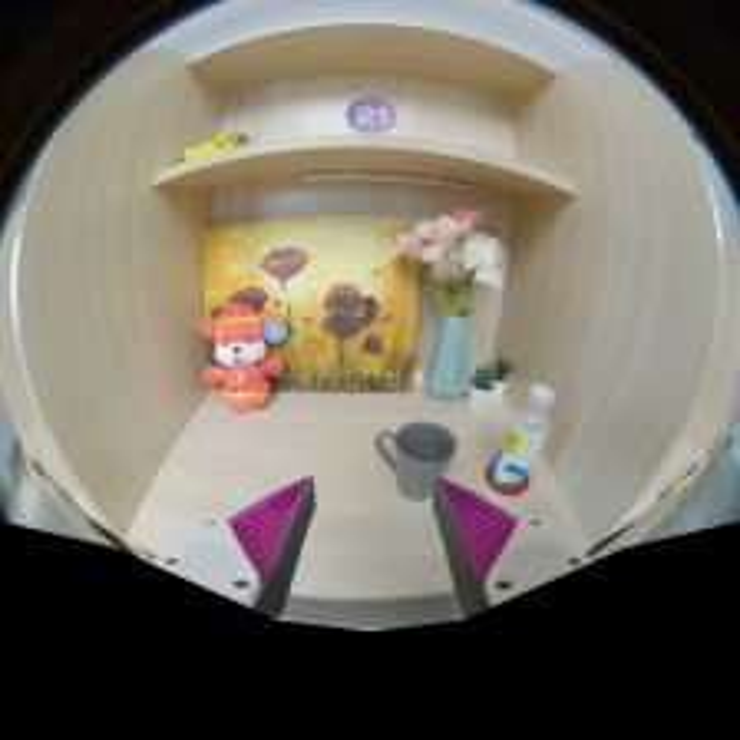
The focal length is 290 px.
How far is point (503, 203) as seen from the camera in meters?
0.563

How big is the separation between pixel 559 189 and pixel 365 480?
609mm

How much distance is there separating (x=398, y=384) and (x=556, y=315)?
380 millimetres

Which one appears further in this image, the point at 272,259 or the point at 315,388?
the point at 315,388

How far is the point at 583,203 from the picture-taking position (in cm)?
32.0

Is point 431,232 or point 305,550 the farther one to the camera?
point 431,232

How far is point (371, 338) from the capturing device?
63.2 cm

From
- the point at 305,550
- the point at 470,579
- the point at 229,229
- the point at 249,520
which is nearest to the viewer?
the point at 470,579

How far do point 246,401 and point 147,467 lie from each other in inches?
10.21

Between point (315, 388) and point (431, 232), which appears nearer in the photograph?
point (431, 232)

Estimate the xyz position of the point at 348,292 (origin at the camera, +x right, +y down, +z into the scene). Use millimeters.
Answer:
(-48, -164, 604)

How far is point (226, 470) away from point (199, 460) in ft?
0.217

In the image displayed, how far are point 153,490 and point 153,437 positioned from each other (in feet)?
0.333

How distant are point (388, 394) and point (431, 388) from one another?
109 mm

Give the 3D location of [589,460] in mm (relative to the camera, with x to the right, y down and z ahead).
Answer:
(352, 148, 344)

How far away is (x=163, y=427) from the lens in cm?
44.8

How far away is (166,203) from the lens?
0.374m

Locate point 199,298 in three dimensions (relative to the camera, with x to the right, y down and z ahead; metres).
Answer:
(-0.401, -0.165, 0.579)

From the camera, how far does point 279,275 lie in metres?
0.588

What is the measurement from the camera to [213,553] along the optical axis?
0.070 metres

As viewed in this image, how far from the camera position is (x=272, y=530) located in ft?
0.317

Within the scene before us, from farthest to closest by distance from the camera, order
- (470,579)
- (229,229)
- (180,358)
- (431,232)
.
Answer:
(229,229) → (180,358) → (431,232) → (470,579)

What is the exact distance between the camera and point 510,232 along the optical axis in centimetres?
59.7
